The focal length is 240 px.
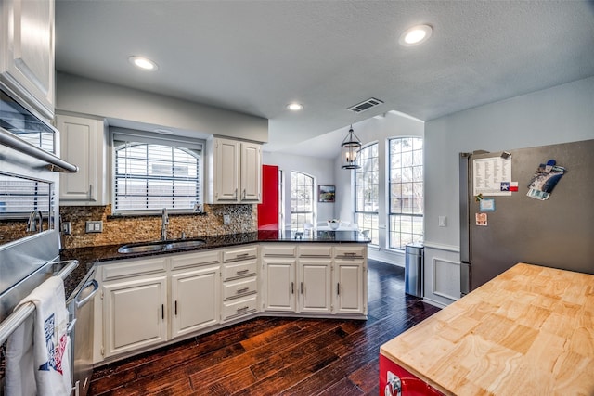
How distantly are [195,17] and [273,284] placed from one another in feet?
8.09

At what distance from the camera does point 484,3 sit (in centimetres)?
131

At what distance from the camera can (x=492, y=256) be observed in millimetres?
1889

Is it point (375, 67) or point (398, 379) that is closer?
point (398, 379)

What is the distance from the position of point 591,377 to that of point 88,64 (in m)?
3.17

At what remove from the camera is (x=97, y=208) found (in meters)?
2.35

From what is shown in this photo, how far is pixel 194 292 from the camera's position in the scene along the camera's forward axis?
2.30 m

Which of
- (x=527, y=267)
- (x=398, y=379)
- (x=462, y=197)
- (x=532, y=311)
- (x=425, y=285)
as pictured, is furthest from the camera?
(x=425, y=285)

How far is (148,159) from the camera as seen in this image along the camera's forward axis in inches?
109

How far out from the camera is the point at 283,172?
6473 mm

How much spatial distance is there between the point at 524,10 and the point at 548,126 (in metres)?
1.54

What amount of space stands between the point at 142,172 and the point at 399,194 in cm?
494

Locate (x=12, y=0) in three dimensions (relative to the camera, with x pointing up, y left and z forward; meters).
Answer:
(0.61, 0.88, 0.74)

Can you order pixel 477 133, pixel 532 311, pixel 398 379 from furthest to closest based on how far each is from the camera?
pixel 477 133 > pixel 532 311 > pixel 398 379

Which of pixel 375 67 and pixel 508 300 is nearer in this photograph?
pixel 508 300

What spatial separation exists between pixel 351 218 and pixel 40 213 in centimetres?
620

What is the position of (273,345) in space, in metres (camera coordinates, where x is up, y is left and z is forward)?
(-1.39, 0.22, 2.24)

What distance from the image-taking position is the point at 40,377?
0.71 meters

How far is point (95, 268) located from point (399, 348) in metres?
2.11

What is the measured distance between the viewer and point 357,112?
116 inches

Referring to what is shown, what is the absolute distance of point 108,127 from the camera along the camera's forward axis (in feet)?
8.16

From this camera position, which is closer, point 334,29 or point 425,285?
point 334,29

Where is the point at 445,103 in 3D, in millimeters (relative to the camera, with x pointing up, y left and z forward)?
(1065, -1665, 2680)
